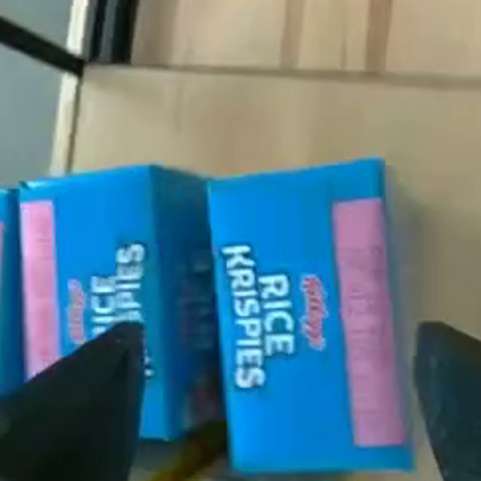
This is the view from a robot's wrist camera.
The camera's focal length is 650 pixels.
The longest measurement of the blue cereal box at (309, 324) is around 7 cm.
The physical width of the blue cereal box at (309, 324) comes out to 4 cm.
